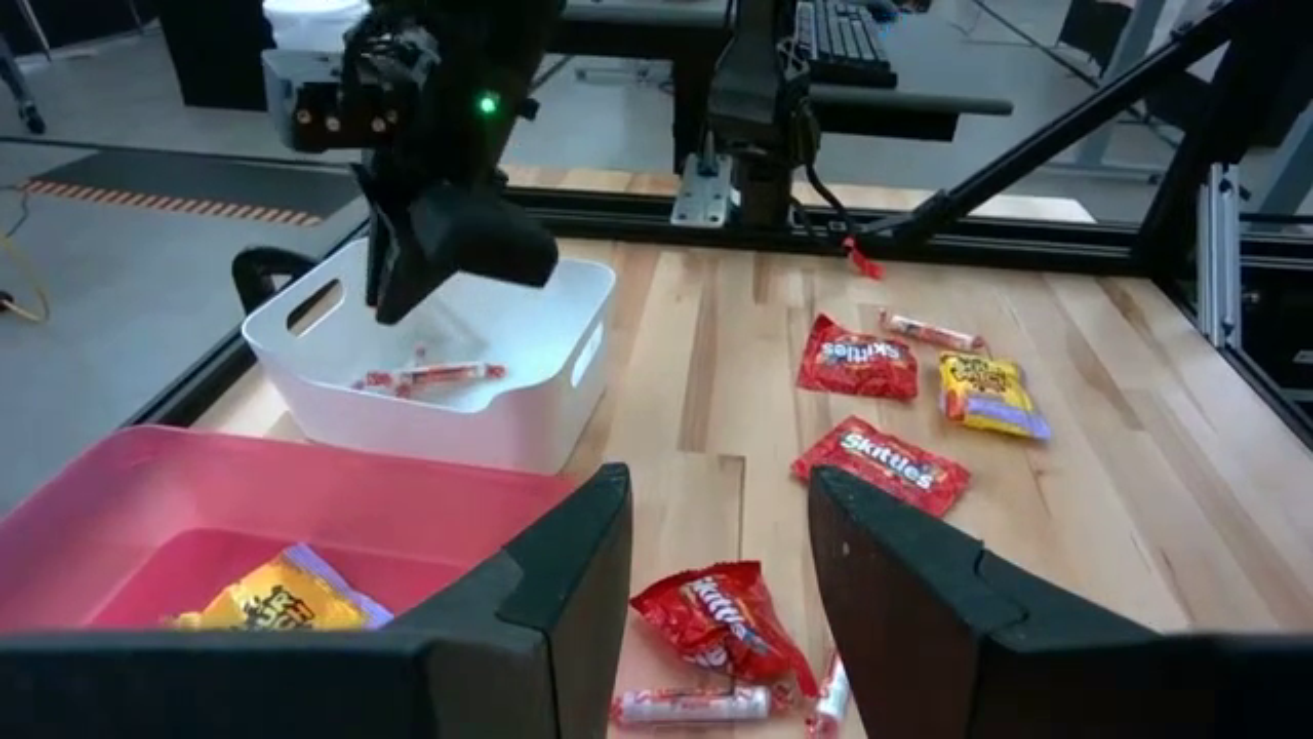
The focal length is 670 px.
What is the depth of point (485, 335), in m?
0.493
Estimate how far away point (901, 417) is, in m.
0.447
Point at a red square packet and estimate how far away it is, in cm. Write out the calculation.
Position in the image: (854, 362)
Edges: (806, 350), (915, 365)
Apparent span = √((915 - 806)² + (365 - 350)²) = 110 px
True span ≈ 7.7 cm
Distance from the camera = focal length · true span / apparent span = 670 · 7.7 / 110 = 46.9 cm
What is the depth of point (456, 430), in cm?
36.5
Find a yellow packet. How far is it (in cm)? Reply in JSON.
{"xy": [987, 401], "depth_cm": 43.9}
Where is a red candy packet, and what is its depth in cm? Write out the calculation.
Position in the image: (895, 464)
Edges: (817, 445), (965, 486)
Apparent span = √((965 - 817)² + (486 - 445)²) = 154 px
True span ≈ 8.9 cm
Distance from the camera = focal length · true span / apparent span = 670 · 8.9 / 154 = 38.7 cm
